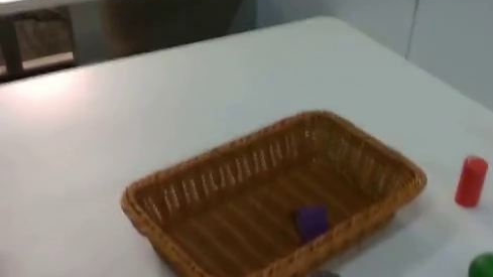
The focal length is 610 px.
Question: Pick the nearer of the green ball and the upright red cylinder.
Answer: green ball

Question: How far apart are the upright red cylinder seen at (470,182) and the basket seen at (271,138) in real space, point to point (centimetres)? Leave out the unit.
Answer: 24.3

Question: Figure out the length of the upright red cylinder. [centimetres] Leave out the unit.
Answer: 6.5

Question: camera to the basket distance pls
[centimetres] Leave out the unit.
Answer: 74.3

